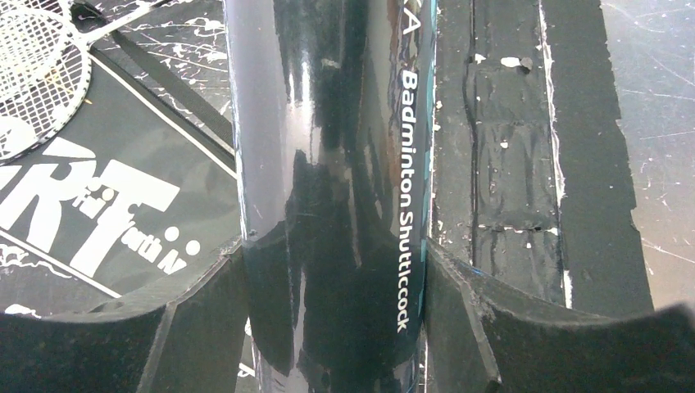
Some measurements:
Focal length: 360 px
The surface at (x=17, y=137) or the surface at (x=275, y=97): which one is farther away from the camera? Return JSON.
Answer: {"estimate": "surface at (x=17, y=137)"}
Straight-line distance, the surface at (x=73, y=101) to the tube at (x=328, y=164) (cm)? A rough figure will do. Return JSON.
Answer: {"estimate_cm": 42}
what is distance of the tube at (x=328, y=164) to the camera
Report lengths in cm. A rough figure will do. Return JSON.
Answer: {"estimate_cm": 9}
